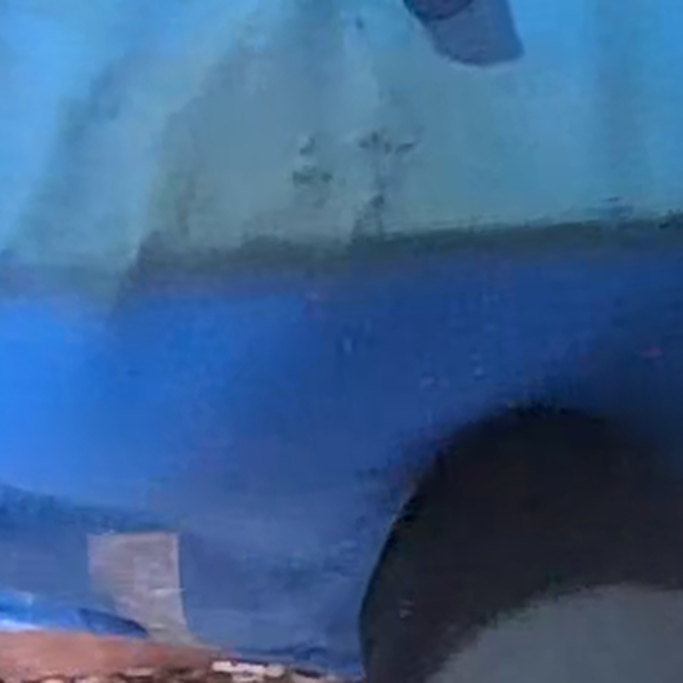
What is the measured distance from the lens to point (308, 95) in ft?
1.504

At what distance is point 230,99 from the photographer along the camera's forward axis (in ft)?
1.504

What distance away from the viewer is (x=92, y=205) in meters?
0.439

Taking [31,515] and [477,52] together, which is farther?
[31,515]

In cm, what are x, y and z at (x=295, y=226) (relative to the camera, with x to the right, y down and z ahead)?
(-1.4, -3.5, 43.8)

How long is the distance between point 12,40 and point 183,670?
2.096 ft

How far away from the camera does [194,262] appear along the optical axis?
439mm

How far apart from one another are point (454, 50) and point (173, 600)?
0.350 meters

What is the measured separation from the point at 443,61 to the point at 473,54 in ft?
0.035

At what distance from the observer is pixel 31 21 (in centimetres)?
47.3

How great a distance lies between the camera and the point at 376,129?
0.452 meters

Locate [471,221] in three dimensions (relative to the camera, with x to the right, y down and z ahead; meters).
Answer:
(0.041, -0.038, 0.447)

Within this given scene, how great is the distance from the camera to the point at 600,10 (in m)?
0.483

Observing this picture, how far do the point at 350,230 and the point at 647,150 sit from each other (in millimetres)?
101

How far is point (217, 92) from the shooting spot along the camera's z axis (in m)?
0.461

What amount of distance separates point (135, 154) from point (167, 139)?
0.037 ft

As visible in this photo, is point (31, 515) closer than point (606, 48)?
No

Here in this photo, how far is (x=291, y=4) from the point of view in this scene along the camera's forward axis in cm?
47.7

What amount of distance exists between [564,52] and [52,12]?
17.0 centimetres

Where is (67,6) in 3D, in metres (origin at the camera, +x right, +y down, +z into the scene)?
(-0.090, -0.111, 0.477)
